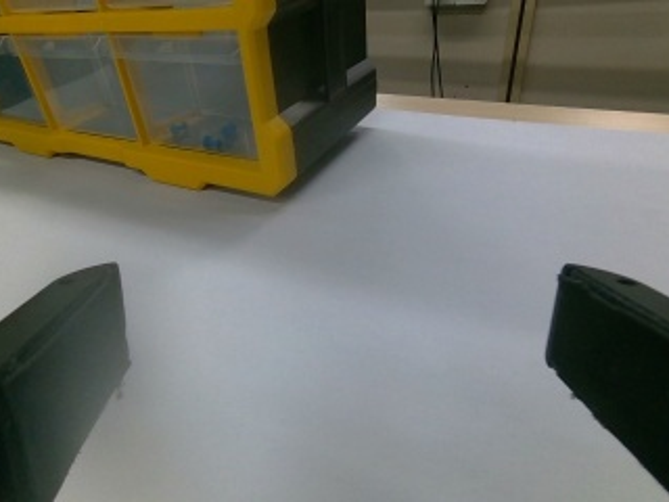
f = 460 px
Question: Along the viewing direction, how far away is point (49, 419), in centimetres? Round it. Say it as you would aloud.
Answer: six centimetres

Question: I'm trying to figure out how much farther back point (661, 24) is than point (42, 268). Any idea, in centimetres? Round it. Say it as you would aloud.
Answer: ninety-six centimetres

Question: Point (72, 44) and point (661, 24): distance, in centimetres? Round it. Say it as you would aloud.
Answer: one hundred forty-three centimetres

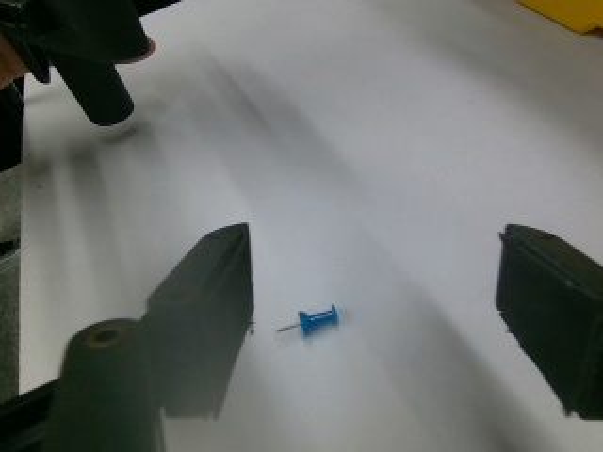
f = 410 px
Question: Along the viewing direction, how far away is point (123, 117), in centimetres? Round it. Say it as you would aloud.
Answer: twenty-two centimetres

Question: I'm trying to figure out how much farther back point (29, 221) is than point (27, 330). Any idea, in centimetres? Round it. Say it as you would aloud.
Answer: four centimetres

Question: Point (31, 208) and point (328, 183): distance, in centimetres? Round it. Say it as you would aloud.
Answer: fifteen centimetres

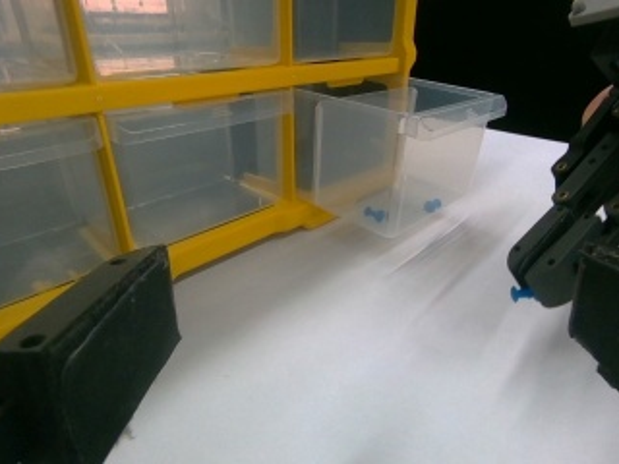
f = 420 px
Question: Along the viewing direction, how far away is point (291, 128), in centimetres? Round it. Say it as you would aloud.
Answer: twenty-nine centimetres

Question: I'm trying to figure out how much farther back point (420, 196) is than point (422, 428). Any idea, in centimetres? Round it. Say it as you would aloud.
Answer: ten centimetres

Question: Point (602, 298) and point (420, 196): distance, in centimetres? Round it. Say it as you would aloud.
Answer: twenty centimetres

